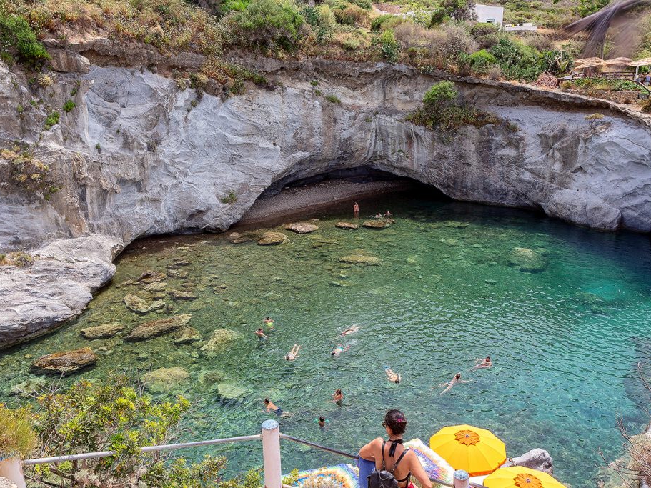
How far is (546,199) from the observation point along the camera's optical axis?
32622mm

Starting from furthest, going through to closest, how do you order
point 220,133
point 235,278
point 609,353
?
point 220,133
point 235,278
point 609,353

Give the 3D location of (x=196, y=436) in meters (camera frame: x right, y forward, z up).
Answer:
(-3.59, 13.73, -5.39)

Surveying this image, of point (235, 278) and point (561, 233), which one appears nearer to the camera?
point (235, 278)

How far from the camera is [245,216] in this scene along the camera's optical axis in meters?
32.2

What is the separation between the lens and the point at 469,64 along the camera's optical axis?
110 ft

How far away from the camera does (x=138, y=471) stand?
22.5ft

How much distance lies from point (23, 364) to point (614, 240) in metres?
30.0

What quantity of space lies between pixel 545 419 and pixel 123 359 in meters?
13.9

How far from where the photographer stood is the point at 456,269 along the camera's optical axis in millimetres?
24676

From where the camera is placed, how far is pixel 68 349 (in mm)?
17639

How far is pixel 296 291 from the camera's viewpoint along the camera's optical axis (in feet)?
73.0

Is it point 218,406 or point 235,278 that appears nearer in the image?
point 218,406

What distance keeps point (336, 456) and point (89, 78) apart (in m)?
21.4

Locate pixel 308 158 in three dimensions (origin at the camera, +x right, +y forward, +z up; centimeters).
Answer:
(-114, 3263, 565)

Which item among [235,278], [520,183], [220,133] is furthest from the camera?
[520,183]

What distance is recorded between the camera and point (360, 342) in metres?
18.4

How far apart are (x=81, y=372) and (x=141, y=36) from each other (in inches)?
695

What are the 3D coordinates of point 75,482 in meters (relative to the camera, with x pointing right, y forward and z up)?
(-3.36, 6.62, -3.21)

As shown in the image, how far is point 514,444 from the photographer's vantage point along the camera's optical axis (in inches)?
533

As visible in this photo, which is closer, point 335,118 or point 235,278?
point 235,278

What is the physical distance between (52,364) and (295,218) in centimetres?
1840

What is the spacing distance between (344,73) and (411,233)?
11915 mm
